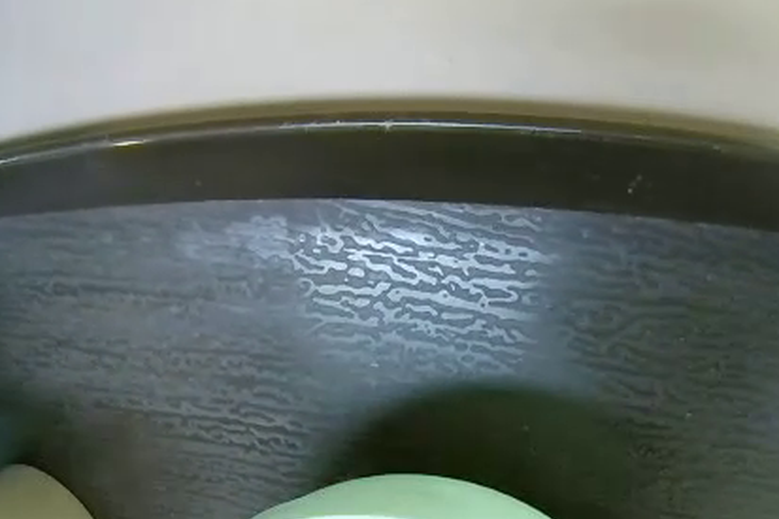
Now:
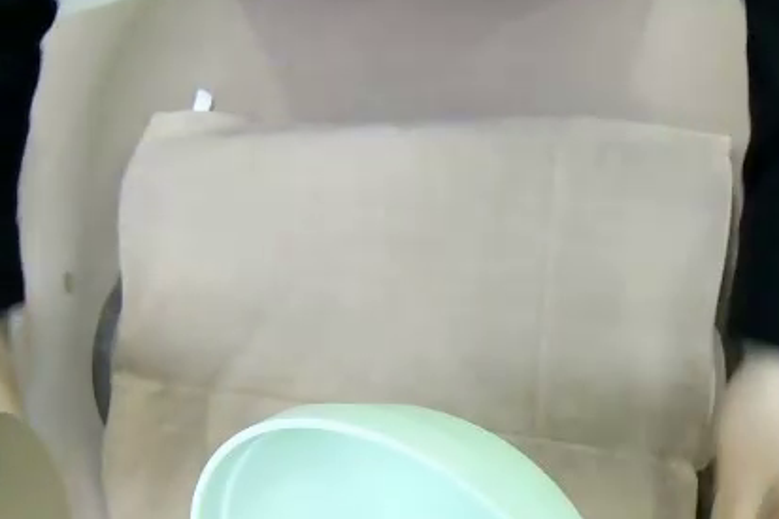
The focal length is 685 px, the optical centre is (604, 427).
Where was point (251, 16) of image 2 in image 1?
out of view
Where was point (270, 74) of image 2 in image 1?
out of view
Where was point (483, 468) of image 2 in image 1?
moved
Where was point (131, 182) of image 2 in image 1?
out of view
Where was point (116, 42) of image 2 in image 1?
out of view
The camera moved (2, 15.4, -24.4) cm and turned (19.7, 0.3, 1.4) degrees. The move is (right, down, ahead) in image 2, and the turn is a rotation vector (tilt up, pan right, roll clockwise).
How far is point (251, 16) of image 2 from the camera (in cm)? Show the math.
Same point in image 1: out of view, so can't triangulate
Estimated depth ~ 37.8 cm
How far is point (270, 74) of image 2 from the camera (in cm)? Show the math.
Same point in image 1: out of view, so can't triangulate
Estimated depth ~ 38.2 cm
